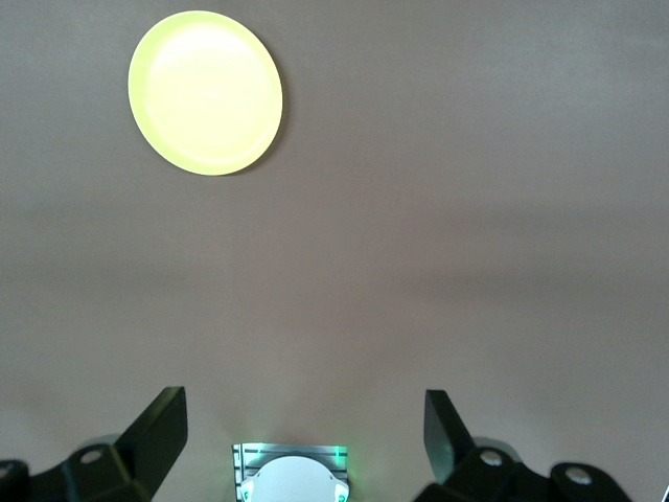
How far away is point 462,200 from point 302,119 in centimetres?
23.7

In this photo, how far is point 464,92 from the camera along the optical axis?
50.0 centimetres

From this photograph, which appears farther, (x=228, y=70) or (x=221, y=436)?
(x=221, y=436)

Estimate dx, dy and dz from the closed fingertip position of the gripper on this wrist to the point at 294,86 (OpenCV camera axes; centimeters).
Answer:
(-4.2, -26.5, 33.4)

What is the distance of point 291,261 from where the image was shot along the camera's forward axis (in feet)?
1.898

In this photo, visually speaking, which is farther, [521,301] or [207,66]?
[521,301]

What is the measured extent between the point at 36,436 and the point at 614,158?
0.999 metres

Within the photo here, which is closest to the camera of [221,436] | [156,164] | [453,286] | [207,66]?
[207,66]

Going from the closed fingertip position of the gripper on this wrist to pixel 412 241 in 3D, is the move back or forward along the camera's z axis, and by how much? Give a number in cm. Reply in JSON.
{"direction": "forward", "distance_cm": 40.4}

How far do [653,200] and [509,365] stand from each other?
31.0cm

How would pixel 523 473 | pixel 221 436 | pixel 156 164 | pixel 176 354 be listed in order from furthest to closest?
1. pixel 221 436
2. pixel 176 354
3. pixel 156 164
4. pixel 523 473

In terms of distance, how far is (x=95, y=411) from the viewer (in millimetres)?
672

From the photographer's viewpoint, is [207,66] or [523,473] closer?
[523,473]

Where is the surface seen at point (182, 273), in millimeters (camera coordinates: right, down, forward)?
(-224, 30, 585)

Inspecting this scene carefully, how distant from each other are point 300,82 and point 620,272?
52.3cm

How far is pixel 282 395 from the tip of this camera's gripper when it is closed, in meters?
0.532

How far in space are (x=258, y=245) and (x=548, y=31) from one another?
0.451m

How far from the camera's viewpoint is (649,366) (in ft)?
2.096

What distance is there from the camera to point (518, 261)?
1.895 ft

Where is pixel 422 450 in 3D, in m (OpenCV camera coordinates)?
(0.149, 0.343, 0.699)

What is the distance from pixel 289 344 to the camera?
62.6cm

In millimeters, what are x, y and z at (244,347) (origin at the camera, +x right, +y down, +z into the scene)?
(-145, 148, 628)

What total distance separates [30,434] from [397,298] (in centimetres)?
66.7

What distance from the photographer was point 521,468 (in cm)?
10.4

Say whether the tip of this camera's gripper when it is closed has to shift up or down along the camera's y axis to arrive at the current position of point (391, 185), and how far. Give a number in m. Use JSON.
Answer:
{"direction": "up", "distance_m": 0.149}

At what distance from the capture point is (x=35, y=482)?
0.103 m

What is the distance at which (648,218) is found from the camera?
555 mm
